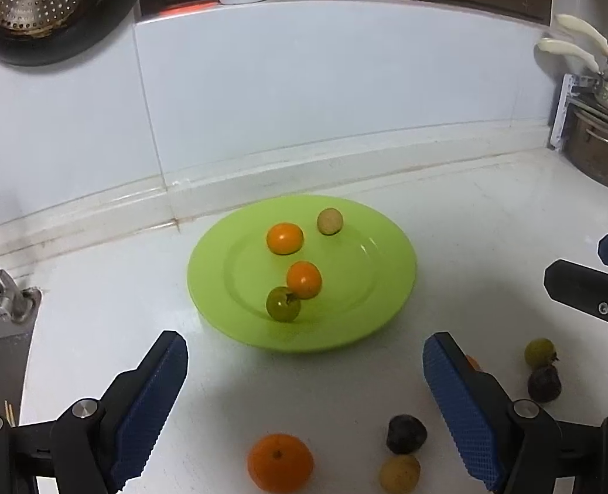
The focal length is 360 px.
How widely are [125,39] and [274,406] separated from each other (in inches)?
14.72

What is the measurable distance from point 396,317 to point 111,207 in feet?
1.129

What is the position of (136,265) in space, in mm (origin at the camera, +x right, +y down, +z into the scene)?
(-188, 21, 372)

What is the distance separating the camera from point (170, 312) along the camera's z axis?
318mm

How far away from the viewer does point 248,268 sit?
352mm

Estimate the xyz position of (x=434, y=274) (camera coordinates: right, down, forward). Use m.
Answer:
(0.130, 0.028, 0.342)

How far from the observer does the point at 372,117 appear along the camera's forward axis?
45.9 centimetres

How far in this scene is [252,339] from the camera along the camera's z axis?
0.891ft

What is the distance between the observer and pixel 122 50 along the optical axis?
0.302 metres

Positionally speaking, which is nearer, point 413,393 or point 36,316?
point 413,393

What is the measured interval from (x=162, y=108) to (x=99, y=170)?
4.20 inches

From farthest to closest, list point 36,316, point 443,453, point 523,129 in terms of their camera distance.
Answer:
point 523,129 → point 36,316 → point 443,453

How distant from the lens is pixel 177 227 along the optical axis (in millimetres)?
424

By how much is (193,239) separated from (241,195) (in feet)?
0.283

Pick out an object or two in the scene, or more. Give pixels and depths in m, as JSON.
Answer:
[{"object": "plate", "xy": [368, 312], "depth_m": 0.291}]

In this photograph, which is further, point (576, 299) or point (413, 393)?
point (413, 393)

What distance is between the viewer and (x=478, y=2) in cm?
45.4

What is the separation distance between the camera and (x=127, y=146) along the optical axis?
1.210ft
